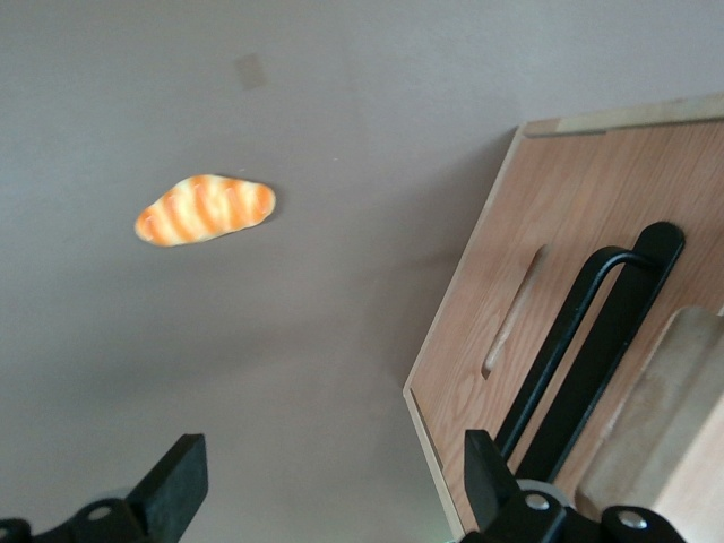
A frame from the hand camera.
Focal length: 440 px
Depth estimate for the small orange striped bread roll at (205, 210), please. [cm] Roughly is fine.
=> Around 42 centimeters.
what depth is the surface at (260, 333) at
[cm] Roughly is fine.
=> Around 49 centimeters.
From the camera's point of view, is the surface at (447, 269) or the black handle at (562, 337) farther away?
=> The surface at (447, 269).
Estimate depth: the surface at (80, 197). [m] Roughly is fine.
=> Around 0.43 meters.
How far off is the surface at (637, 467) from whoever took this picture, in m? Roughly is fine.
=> Around 0.21 meters.
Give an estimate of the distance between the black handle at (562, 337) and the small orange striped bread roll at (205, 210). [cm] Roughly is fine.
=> Around 33 centimeters.
